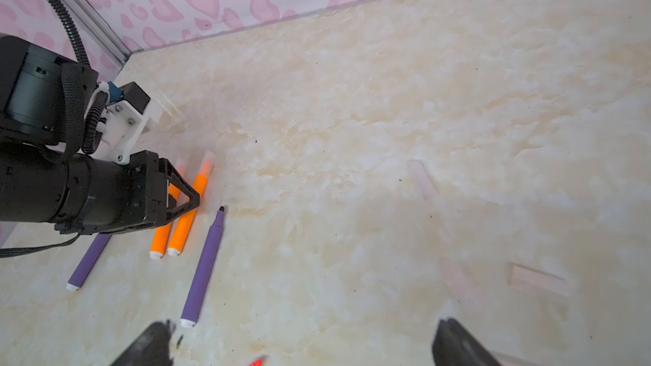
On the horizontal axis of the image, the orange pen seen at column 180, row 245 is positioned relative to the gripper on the left.
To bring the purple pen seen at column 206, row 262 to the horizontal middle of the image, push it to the right.
